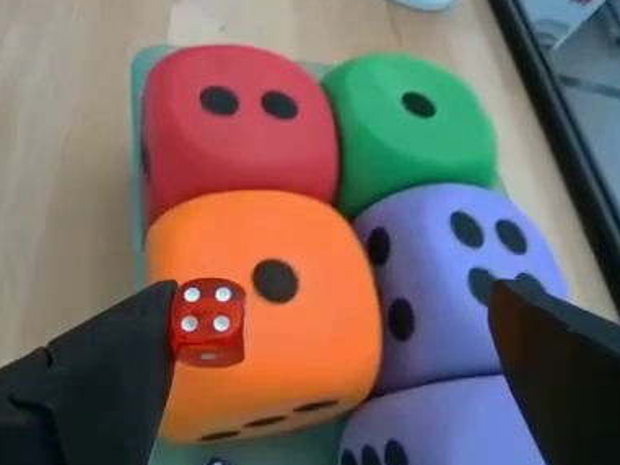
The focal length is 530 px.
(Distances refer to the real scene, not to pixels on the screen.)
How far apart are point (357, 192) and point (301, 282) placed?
0.068 m

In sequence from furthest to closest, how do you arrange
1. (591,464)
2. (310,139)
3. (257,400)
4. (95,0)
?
(95,0) → (310,139) → (257,400) → (591,464)

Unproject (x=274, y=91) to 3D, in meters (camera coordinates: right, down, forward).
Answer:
(-0.016, -0.064, 0.241)

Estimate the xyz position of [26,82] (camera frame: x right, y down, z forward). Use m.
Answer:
(-0.159, -0.085, 0.290)

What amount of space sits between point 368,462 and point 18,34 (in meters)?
0.299

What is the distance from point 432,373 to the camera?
0.203 meters

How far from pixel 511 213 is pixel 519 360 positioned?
0.157m

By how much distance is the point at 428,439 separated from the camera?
0.178 m

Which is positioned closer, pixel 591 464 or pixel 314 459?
pixel 591 464

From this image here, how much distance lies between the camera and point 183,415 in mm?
176

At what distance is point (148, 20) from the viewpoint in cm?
34.7

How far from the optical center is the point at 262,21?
38.5 centimetres

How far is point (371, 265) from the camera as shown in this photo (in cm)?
22.9

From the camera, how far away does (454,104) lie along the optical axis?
266 mm

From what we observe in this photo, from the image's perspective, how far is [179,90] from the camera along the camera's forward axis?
223 mm

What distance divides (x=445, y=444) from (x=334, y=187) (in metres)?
0.111

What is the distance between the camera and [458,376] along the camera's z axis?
0.658ft

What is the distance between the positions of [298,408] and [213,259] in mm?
61

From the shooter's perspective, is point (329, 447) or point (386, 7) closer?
point (329, 447)

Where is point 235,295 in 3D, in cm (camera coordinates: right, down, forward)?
(-1.5, 1.2, 10.4)

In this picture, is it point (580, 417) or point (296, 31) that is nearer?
point (580, 417)

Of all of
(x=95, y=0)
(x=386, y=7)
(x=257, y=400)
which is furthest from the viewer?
(x=386, y=7)

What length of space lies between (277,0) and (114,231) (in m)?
0.237
